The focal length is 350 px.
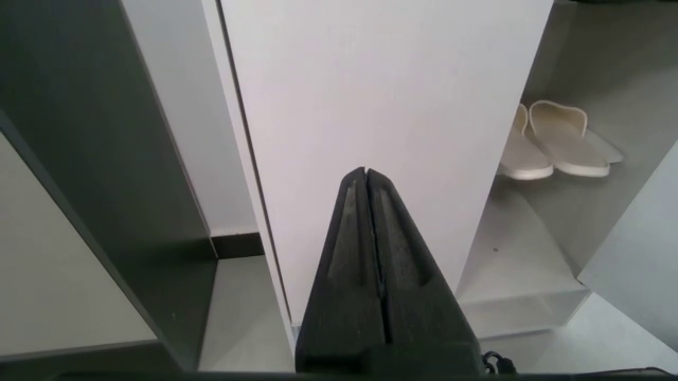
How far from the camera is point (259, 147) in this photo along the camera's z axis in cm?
30.4

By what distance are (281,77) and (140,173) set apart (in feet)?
0.97

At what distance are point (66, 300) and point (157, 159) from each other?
0.21 metres

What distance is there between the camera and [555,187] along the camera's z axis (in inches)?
23.08

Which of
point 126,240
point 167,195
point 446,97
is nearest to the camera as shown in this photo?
point 446,97

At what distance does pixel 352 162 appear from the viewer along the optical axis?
12.74 inches

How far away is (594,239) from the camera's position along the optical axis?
0.51m

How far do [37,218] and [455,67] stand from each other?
402 mm

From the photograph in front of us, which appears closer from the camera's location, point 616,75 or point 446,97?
point 446,97

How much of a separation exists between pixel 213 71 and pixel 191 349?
445 mm

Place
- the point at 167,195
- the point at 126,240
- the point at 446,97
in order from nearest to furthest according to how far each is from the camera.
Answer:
the point at 446,97, the point at 126,240, the point at 167,195

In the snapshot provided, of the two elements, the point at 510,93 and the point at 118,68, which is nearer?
the point at 510,93

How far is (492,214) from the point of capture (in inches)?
25.55

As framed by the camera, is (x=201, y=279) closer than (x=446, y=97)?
No

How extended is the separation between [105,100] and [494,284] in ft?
1.94

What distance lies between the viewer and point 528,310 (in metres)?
0.57

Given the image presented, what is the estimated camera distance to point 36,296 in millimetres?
396

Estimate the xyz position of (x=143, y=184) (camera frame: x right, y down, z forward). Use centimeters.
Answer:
(-26.2, -1.5, 46.5)

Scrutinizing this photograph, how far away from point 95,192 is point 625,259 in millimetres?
661

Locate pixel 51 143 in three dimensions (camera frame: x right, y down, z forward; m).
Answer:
(-0.255, -0.047, 0.306)

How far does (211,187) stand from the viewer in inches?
25.44

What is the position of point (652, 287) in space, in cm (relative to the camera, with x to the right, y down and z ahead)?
(41.2, 12.0, 45.2)

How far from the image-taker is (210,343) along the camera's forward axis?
61.6 centimetres
